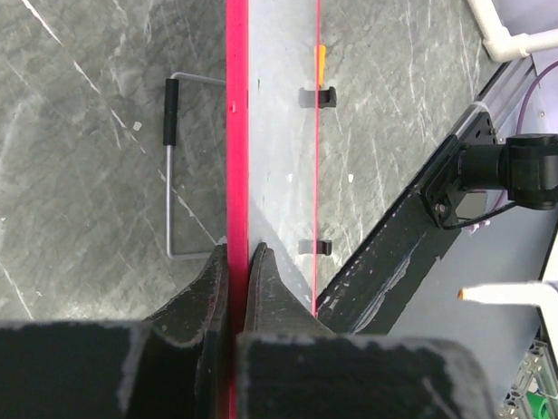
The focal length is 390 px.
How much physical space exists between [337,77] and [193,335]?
1.315 ft

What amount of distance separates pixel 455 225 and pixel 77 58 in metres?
0.515

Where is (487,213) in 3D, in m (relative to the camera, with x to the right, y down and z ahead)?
(0.318, 0.006, 0.607)

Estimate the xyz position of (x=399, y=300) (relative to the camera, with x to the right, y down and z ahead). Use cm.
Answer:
(15.7, 11.8, 51.5)

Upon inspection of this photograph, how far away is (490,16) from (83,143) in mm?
577

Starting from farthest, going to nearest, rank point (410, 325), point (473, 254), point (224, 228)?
1. point (473, 254)
2. point (410, 325)
3. point (224, 228)

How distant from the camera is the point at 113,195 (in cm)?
29.5

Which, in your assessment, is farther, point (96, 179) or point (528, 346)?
point (528, 346)

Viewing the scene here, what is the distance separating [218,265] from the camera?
0.117 m

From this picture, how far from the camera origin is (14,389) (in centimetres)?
3.0

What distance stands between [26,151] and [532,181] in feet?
1.694

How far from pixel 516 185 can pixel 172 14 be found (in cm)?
43.4

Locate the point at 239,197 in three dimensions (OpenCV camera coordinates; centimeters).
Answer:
(-1.2, -0.4, 12.0)

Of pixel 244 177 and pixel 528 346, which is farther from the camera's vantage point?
pixel 528 346

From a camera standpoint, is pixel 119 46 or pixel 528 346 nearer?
pixel 119 46

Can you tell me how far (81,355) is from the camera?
3.2cm

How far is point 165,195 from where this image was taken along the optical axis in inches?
12.53

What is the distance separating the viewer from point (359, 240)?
46.7 cm

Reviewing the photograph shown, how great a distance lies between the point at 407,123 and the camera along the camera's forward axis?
0.506 metres

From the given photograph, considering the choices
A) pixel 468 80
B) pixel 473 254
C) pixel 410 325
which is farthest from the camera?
pixel 473 254

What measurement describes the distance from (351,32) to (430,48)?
15.0 cm

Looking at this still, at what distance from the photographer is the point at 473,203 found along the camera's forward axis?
0.597m

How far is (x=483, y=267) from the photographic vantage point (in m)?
0.647
